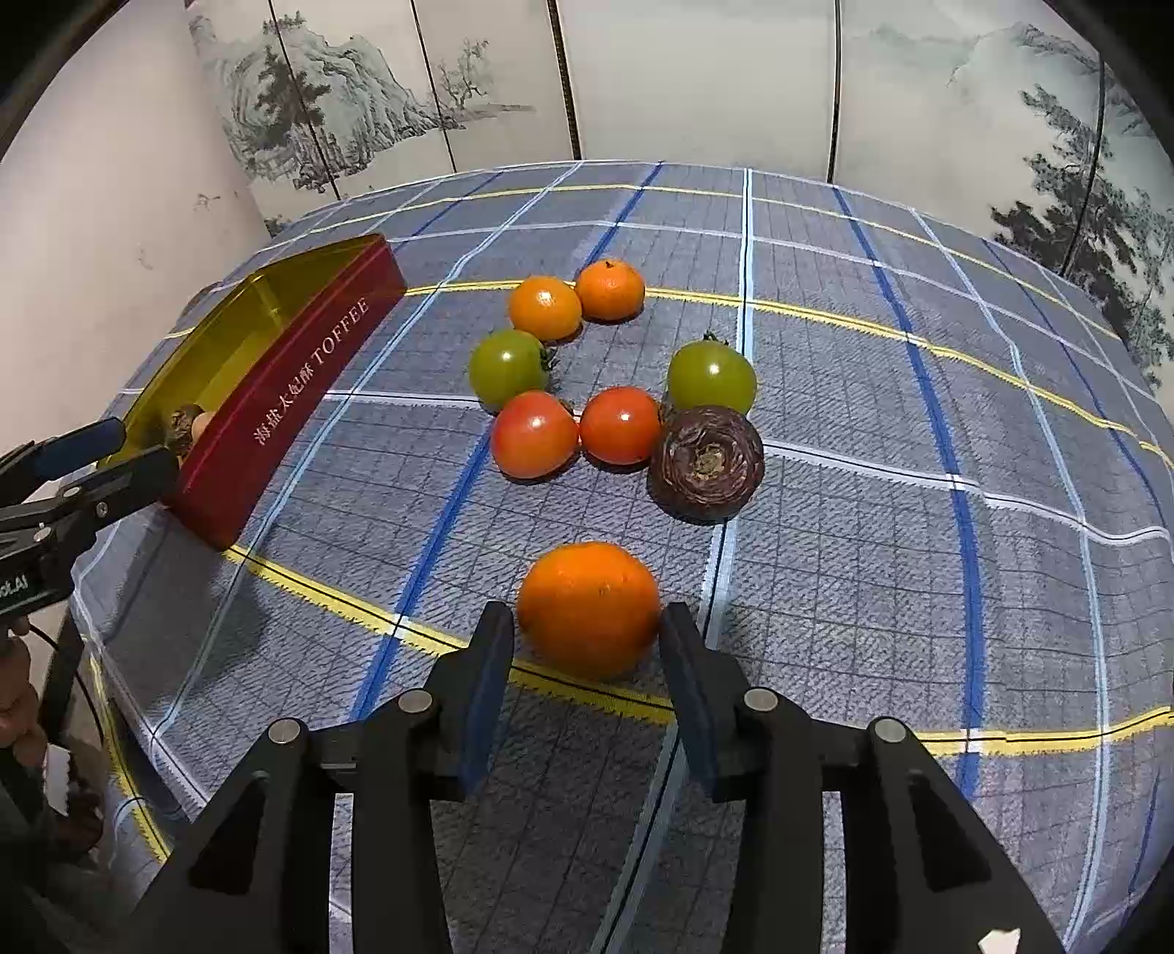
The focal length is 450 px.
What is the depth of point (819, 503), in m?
0.16
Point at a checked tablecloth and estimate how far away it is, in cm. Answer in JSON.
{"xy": [844, 588], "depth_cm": 13.6}
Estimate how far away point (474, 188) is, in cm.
43.9
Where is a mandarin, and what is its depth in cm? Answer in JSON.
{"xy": [589, 610], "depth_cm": 11.3}
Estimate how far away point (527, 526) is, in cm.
16.6
